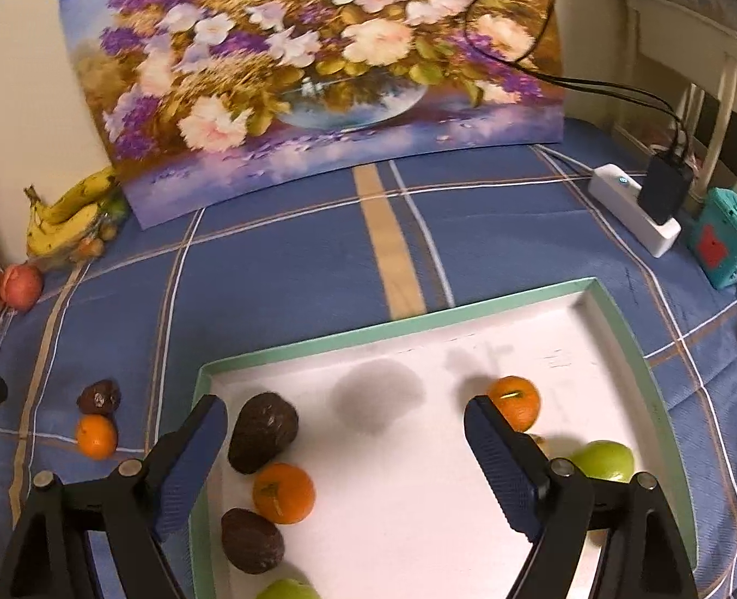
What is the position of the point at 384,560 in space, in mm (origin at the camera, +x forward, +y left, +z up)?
(146, -12, -146)

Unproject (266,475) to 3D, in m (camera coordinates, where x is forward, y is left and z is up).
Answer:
(0.158, 0.054, -0.096)

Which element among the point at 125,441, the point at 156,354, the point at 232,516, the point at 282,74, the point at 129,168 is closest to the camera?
the point at 232,516

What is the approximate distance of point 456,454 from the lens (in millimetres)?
180

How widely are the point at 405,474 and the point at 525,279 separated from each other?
17.2 centimetres

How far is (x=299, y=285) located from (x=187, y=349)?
0.364ft

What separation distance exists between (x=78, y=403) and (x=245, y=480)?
18.8 centimetres

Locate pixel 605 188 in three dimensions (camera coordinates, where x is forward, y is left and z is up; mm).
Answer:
(286, -264, 123)

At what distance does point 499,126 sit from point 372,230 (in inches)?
9.19

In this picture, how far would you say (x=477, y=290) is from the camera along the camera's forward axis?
0.25 m

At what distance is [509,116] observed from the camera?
1.143 ft

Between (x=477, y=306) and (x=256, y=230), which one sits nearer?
(x=477, y=306)

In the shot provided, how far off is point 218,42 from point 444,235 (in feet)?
1.03

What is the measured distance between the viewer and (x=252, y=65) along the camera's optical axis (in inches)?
10.99

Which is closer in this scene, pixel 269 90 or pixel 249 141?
pixel 269 90

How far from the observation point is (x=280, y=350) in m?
0.21

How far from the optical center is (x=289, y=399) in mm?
213

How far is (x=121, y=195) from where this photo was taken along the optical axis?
1.258 ft

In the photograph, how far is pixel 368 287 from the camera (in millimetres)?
259

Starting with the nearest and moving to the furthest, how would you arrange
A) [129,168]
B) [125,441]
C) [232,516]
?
[232,516] → [125,441] → [129,168]

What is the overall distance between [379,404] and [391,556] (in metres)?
0.10

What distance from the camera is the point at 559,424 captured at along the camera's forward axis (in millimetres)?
179

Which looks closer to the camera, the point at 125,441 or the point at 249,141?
the point at 125,441
